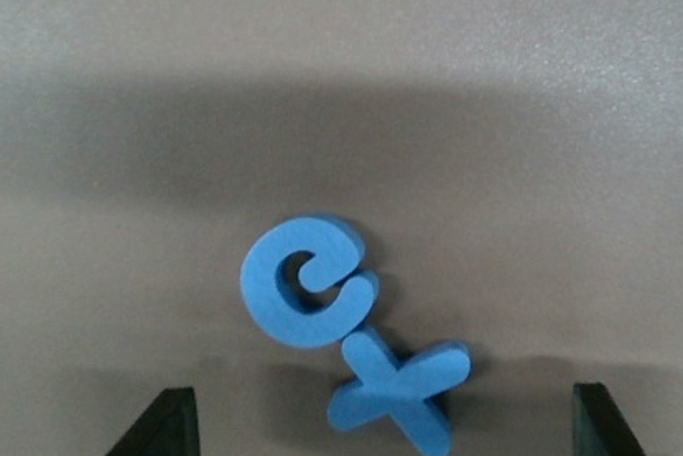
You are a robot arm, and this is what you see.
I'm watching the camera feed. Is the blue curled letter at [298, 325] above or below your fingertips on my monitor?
above

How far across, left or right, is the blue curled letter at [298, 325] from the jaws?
0.8 inches to the left

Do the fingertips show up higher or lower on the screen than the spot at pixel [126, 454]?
higher

